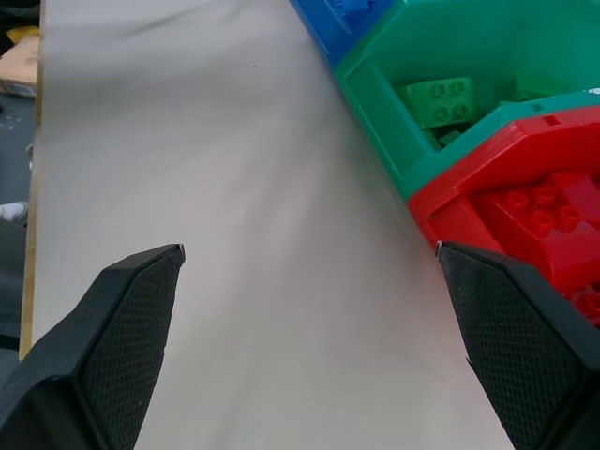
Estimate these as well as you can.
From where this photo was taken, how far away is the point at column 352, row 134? 0.281 meters
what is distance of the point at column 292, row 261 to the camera 0.223 meters
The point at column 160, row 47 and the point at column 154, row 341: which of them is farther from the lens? the point at column 160, row 47
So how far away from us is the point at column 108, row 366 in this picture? 0.061 meters
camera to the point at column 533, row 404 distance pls 0.064 meters
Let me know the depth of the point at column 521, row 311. 0.068 meters
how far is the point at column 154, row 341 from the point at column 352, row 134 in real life 0.234 meters
